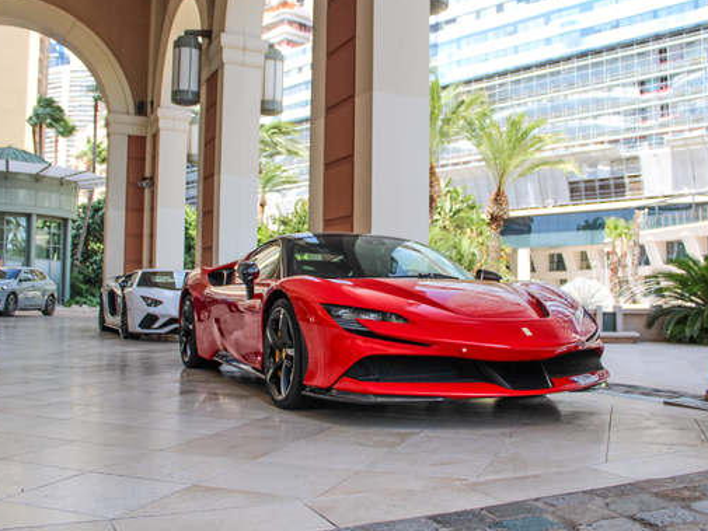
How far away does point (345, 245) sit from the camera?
4838 millimetres

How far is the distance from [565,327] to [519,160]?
23.7 meters

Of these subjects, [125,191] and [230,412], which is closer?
[230,412]

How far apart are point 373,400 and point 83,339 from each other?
804cm

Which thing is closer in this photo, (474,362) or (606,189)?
(474,362)

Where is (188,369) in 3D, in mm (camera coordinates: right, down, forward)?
(-1540, 967, 6477)

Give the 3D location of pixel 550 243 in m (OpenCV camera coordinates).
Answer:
(18.54, -2.11, 65.59)

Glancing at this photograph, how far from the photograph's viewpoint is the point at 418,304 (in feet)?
12.1

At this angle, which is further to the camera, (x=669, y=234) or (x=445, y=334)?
(x=669, y=234)

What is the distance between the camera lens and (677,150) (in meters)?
60.4

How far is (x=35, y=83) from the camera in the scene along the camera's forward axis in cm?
7836

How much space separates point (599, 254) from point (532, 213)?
7546 mm

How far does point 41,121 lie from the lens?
47074 millimetres

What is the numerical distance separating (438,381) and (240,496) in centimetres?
136

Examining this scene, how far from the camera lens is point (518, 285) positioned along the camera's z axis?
4.50 metres

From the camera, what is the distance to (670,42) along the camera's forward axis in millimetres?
65154

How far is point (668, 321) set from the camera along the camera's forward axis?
11812 millimetres

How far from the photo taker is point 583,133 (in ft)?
227

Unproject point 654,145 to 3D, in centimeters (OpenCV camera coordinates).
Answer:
(2740, -1101, 6347)

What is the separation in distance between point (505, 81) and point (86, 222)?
56.2m

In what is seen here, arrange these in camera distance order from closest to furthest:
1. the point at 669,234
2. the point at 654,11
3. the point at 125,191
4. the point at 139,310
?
1. the point at 139,310
2. the point at 125,191
3. the point at 669,234
4. the point at 654,11

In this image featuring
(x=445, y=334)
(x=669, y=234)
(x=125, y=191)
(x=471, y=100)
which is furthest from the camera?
(x=669, y=234)

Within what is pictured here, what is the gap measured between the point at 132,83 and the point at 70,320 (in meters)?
6.24
